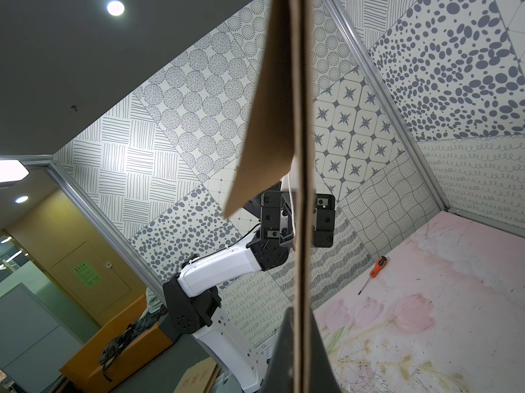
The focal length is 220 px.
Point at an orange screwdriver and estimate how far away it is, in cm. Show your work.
Pixel: (382, 261)
Edge pixels: (358, 294), (385, 257)
Size in pixels = sqrt((385 - 358)^2 + (294 - 257)^2) = 46 px
Physical size: about 15.5 cm
Distance from the camera = focal length * physical size / size in pixels = 220 * 15.5 / 46 = 74.1 cm
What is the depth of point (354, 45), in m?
0.729
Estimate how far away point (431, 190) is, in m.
0.846
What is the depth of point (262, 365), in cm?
53.2
